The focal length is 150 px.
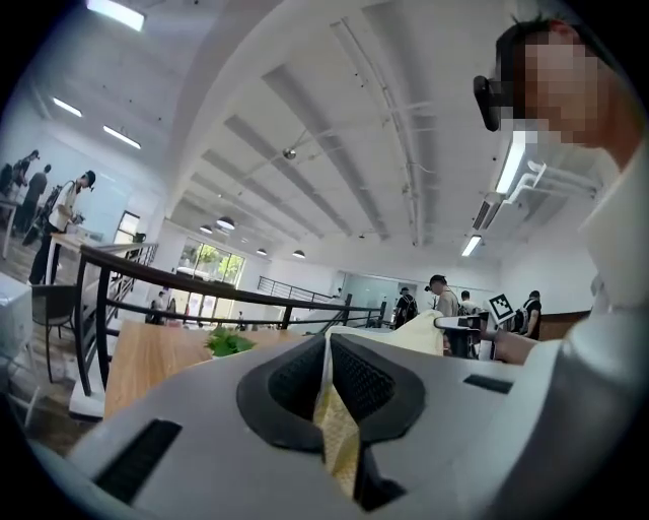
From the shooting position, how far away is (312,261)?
22.948 feet

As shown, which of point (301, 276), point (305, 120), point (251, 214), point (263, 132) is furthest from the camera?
point (301, 276)

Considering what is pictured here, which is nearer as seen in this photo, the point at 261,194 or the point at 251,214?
the point at 261,194

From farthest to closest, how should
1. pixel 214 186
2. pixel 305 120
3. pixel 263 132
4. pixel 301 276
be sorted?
pixel 301 276 > pixel 214 186 > pixel 263 132 > pixel 305 120

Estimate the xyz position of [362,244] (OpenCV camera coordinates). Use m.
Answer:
(1.570, -0.653, 6.287)

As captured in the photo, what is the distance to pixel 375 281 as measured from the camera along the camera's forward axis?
598.5cm

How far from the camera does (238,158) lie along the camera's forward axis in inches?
133.07

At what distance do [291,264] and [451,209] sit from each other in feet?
21.551

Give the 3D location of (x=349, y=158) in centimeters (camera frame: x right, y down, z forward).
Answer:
(49.8, -206.9, 279.0)

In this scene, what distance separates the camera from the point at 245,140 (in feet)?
8.521

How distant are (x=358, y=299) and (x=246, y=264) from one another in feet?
18.152

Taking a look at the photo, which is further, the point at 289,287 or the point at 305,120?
the point at 289,287

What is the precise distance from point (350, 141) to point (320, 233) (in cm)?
479.8

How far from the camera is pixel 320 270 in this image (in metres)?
6.708

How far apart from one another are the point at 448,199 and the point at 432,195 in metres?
0.382

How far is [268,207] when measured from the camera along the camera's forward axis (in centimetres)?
557.9

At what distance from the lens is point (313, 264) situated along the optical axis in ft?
22.768

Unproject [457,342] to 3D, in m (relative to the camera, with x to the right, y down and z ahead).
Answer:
(0.321, 0.201, 0.275)

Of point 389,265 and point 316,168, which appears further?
point 389,265

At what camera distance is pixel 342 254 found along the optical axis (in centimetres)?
653.5

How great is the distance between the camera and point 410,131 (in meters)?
1.582

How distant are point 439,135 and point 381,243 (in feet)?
14.966

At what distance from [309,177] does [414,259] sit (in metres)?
4.526
